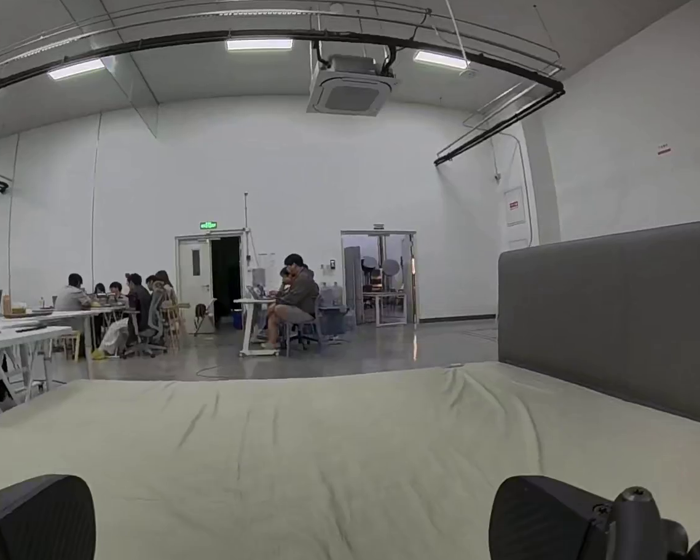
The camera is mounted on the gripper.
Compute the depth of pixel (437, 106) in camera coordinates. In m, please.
I'd say 8.072 m.
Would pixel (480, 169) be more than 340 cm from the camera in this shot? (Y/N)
Y
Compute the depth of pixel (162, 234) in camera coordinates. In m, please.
Somewhere near 6.479 m.
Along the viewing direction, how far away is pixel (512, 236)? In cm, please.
Somewhere near 800.3 cm.
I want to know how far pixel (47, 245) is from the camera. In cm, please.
I'd say 571.7 cm.
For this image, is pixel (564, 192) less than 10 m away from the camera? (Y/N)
Y
